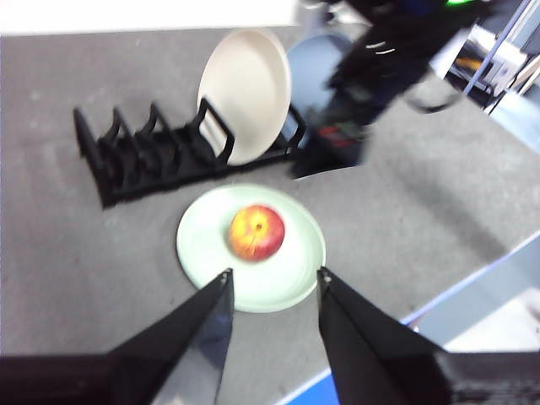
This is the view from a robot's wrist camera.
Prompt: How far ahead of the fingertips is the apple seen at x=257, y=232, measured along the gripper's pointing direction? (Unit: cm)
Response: 31.6 centimetres

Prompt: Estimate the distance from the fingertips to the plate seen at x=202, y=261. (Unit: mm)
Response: 381 millimetres

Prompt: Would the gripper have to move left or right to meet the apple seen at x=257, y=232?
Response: Left

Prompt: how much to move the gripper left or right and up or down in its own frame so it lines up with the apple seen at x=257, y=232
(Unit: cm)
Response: 2.3 centimetres to the left, 12.9 centimetres down

